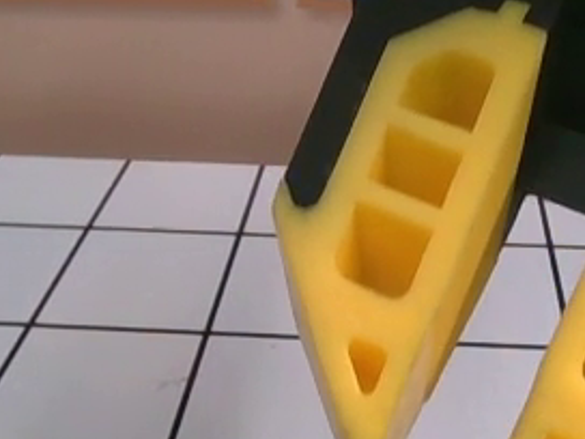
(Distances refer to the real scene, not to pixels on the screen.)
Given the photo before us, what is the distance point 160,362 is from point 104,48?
30.7 cm

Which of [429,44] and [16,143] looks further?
[16,143]

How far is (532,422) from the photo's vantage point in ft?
0.319

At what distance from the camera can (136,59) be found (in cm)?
67.4

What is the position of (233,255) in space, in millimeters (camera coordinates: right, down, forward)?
(-36, 23, 540)

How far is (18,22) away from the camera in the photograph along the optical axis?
673 millimetres

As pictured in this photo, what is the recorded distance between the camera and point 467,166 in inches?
4.24

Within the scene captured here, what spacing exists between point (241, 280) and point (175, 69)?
0.740 feet

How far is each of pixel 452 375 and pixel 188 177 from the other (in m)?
0.271

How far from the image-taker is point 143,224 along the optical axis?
574 mm

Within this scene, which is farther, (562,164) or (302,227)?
(562,164)

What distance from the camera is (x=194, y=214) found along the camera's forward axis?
0.582 m

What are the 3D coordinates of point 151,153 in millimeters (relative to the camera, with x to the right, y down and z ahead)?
(-113, -53, 714)

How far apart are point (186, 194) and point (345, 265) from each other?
19.72 inches

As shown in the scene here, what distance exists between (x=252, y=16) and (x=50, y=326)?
28.1 cm

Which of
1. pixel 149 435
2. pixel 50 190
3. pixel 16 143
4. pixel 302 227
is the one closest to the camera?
pixel 302 227

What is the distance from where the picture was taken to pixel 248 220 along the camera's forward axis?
22.61 inches

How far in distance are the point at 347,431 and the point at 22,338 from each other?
40.7 cm

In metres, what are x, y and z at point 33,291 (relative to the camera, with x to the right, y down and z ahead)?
(-0.151, 0.043, 0.516)

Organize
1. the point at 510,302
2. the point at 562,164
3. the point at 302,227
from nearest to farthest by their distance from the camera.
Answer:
the point at 302,227
the point at 562,164
the point at 510,302

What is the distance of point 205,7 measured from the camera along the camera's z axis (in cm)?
64.5

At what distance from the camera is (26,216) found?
0.587 metres

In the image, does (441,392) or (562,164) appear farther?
(441,392)
